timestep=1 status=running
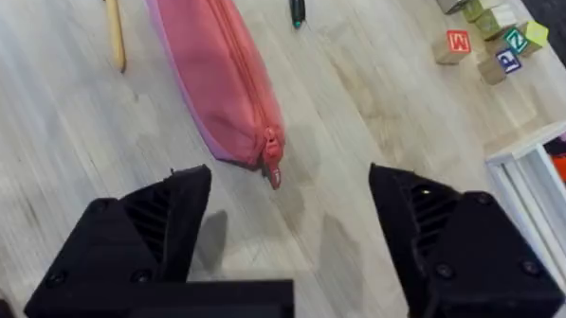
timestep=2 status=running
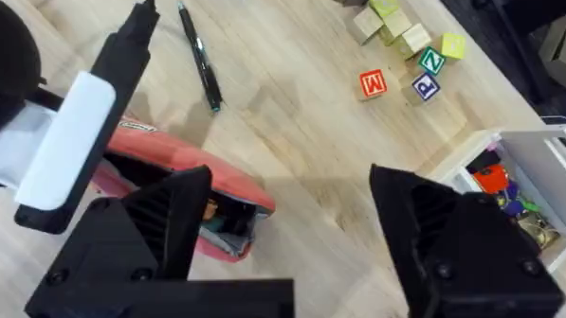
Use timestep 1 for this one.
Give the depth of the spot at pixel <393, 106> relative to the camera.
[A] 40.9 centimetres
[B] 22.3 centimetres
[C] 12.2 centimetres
[A]
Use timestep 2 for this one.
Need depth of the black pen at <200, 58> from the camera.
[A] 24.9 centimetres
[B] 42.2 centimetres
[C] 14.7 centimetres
[B]
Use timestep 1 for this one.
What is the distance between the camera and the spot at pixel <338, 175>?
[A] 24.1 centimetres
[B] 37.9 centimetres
[B]
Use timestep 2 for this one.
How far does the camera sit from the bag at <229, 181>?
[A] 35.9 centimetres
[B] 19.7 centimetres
[A]
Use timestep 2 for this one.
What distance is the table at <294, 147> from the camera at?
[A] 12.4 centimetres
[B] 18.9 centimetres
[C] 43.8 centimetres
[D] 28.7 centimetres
[C]
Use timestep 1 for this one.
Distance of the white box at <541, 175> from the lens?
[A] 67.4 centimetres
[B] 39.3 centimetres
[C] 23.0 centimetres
[B]
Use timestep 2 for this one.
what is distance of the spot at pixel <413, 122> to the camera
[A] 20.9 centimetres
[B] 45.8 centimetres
[B]
